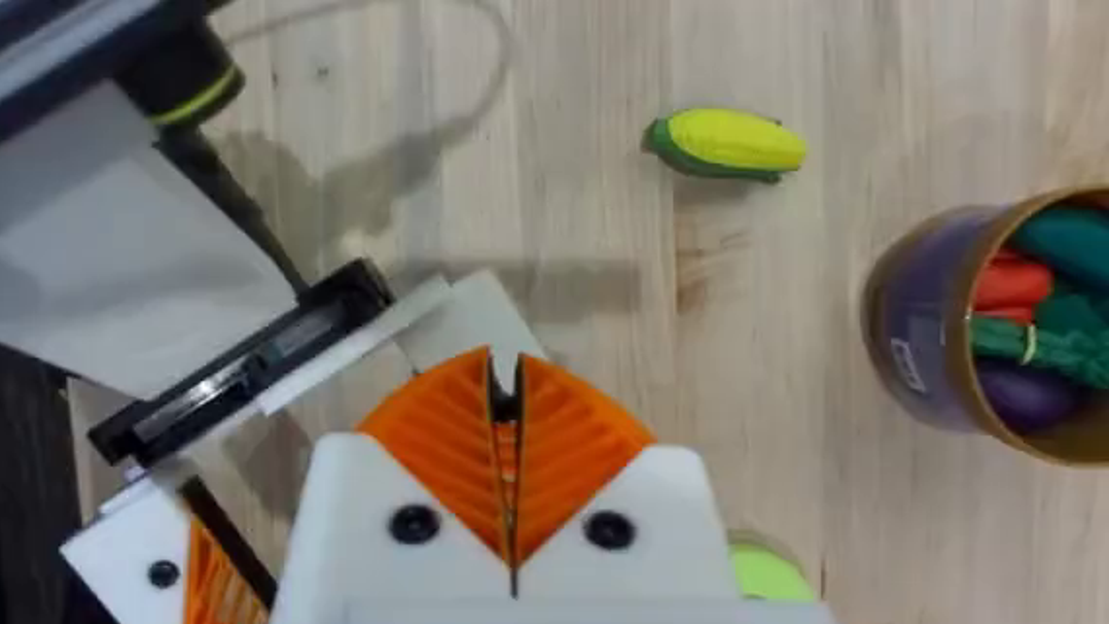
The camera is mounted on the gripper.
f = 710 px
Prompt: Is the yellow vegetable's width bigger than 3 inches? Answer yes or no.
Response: no

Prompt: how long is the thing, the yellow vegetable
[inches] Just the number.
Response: 3.6

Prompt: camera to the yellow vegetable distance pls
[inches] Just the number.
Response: 15.4

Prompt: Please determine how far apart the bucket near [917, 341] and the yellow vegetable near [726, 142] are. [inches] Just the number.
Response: 5.8

